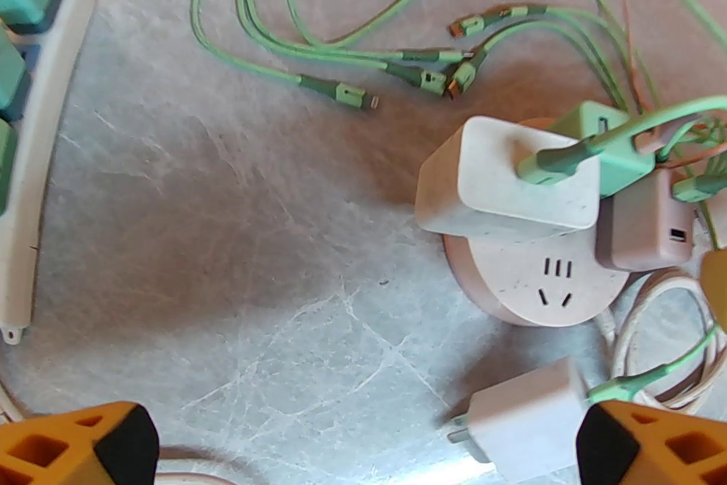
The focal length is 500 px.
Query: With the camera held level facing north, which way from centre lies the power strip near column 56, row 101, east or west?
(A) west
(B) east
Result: (A)
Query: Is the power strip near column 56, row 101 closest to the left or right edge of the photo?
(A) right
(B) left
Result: (B)
